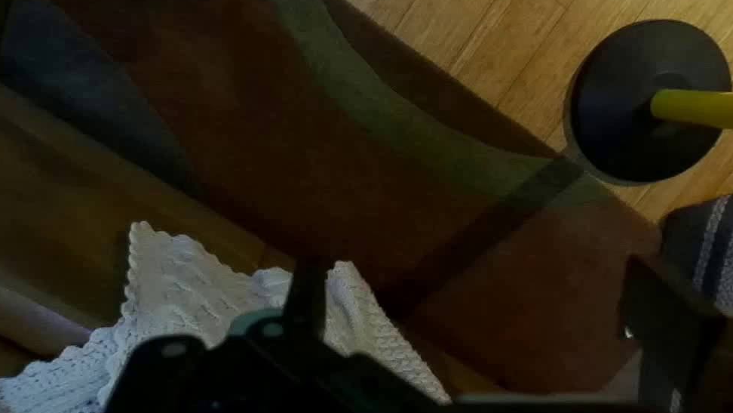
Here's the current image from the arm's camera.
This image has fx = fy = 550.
depth from camera for the spot at pixel (455, 124)
1: 0.53 m
2: 0.80 m
3: 1.22 m
4: 1.84 m

3

Work out how far the brown-and-green rug @ (306, 182) is from the camera's viewpoint.
1: 1.23 m
2: 0.83 m
3: 0.56 m
4: 0.38 m

1

Let me know the depth of the blanket @ (185, 284).
1: 1.23 m
2: 0.60 m
3: 0.29 m
4: 0.14 m

2

Looking at this photo, what's the depth of the spot at pixel (385, 244)?
1: 1.27 m
2: 2.13 m

1

